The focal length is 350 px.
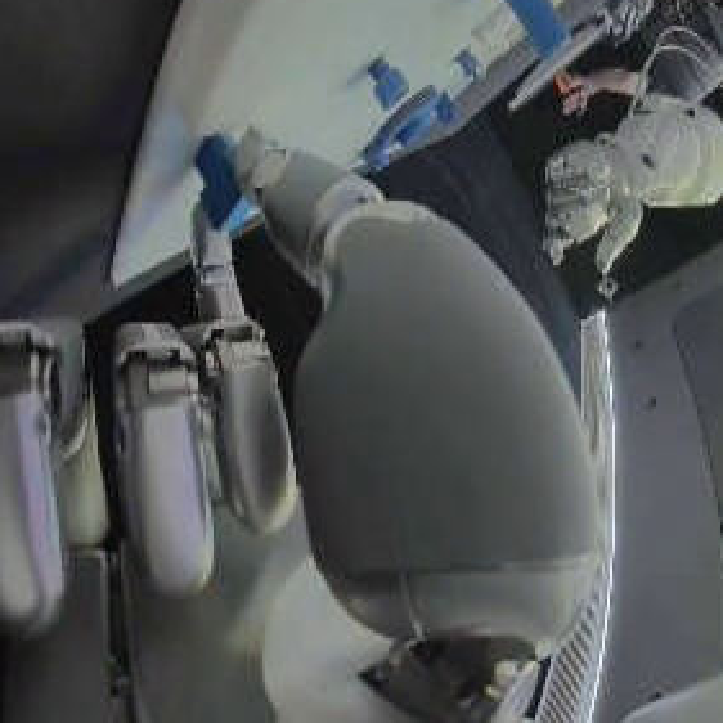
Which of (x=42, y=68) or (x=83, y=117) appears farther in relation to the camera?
(x=83, y=117)

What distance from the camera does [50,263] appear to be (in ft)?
0.323

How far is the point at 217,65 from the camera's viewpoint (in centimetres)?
6.1

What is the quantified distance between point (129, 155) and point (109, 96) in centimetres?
2.9

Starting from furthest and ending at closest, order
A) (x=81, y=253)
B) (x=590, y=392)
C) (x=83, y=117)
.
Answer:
1. (x=590, y=392)
2. (x=81, y=253)
3. (x=83, y=117)

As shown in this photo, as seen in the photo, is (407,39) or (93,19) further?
(407,39)

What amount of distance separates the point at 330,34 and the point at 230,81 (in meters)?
0.032

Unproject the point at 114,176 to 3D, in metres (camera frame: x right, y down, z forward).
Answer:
(-0.084, -0.049, 0.090)

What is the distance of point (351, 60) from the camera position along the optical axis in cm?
10.0

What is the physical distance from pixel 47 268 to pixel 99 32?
0.095 metres

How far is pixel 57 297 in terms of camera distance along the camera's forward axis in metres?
0.122

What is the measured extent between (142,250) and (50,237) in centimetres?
5.5

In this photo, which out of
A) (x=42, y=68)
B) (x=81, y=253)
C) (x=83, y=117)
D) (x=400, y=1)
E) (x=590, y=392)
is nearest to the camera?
(x=42, y=68)

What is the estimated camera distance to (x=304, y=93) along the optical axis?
0.330ft

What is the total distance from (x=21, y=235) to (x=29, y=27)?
68 millimetres

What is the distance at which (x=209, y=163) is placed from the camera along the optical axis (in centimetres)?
9.9

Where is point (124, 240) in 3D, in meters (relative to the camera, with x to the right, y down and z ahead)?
(-0.101, -0.039, 0.120)

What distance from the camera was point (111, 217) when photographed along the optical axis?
0.357 feet

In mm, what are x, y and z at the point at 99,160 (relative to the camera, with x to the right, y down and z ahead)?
(-81, -49, 79)

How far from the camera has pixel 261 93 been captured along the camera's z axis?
0.082 meters

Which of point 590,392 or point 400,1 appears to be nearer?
point 400,1

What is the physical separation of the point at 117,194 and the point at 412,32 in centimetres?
12.7

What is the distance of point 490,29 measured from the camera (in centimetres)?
18.4
